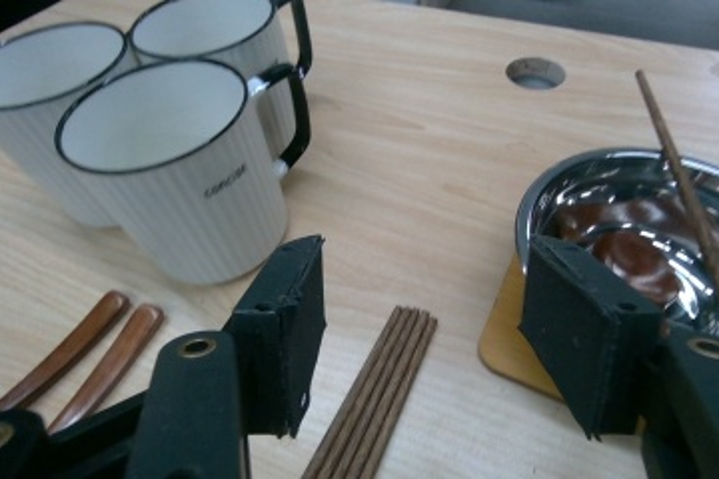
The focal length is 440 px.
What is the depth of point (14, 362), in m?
0.232
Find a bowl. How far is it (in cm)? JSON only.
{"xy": [666, 248], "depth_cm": 23.2}
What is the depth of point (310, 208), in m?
0.289
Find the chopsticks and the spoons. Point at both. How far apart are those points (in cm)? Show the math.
Chopsticks: pixel (376, 394), depth ~ 20.7 cm
Spoons: pixel (72, 346), depth ~ 22.9 cm
Offset across the image ~ 16.3 cm
Depth offset = 22.9 - 20.7 = 2.2 cm
Straight-line distance = sqrt(offset across the image**2 + depth offset**2) = sqrt(16.3**2 + 2.2**2) = 16.4 cm
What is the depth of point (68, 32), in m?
0.260
